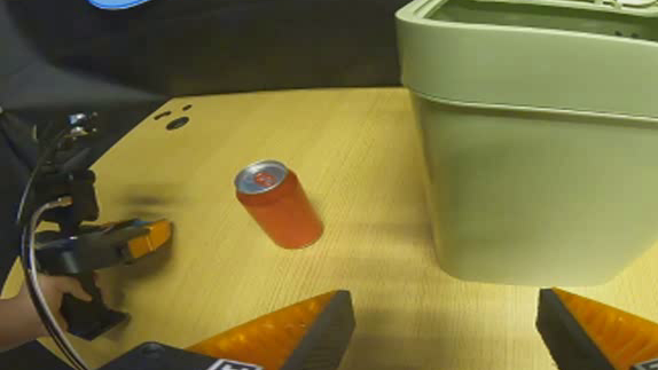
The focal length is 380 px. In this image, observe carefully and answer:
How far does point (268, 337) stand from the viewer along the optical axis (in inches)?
4.60

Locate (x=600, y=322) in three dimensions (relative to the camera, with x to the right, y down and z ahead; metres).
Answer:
(0.089, 0.058, 0.092)

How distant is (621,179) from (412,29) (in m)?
0.146

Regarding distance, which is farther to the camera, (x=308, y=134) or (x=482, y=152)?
(x=308, y=134)

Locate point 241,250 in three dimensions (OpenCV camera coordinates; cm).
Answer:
(-11.5, 9.2, 44.6)

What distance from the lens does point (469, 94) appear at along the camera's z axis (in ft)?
0.472

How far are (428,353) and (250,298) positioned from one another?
0.202 m

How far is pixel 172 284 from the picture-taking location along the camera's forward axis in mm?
425

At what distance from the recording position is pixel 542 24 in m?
0.253

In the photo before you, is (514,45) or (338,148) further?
(338,148)

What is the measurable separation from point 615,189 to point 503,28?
0.129 metres

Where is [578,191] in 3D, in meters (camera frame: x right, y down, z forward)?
(0.140, 0.006, 0.170)

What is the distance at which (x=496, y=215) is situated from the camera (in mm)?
219

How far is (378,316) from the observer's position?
0.333 m

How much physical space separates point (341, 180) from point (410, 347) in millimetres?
281

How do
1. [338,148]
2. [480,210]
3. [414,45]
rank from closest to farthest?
[414,45]
[480,210]
[338,148]

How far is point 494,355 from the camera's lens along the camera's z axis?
10.48 inches

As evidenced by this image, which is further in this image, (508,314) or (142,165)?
(142,165)

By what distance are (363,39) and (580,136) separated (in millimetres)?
513

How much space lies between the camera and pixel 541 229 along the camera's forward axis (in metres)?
0.215

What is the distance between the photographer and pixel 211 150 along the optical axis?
2.166 feet

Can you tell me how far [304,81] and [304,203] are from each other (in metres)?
0.415

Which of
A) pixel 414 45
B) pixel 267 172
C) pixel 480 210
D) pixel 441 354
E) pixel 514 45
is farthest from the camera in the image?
pixel 267 172
